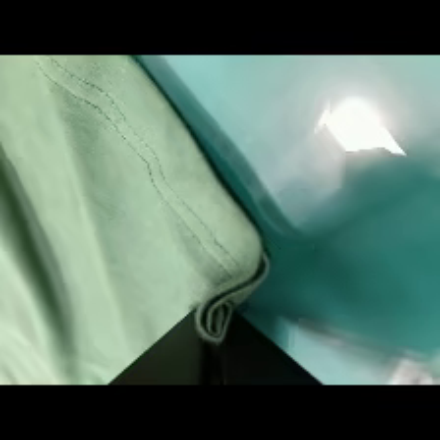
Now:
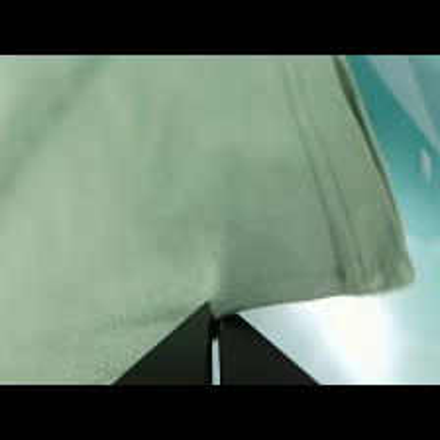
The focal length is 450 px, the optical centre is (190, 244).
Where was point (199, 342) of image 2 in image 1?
on the gripper
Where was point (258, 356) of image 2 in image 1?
on the gripper
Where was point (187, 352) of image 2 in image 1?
on the gripper
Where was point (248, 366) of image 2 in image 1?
on the gripper
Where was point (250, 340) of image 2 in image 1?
on the gripper
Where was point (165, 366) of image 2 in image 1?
on the gripper
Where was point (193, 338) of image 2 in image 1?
on the gripper
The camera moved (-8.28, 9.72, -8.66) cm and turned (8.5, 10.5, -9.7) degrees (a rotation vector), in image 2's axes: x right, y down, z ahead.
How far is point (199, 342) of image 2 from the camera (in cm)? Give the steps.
Match in image 1: it moves with the camera, so can't triangulate
Depth by eye ≈ 13.0 cm
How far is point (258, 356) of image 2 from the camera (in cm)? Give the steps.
Match in image 1: it moves with the camera, so can't triangulate
Depth by eye ≈ 11.9 cm
